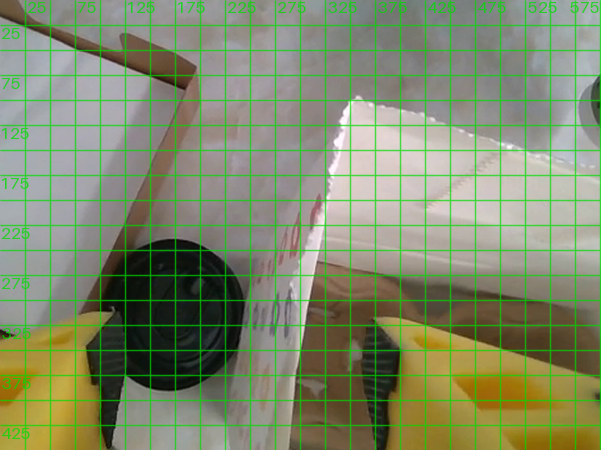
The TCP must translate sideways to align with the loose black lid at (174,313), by four centimetres to the left.
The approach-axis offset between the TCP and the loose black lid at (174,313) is seventeen centimetres.
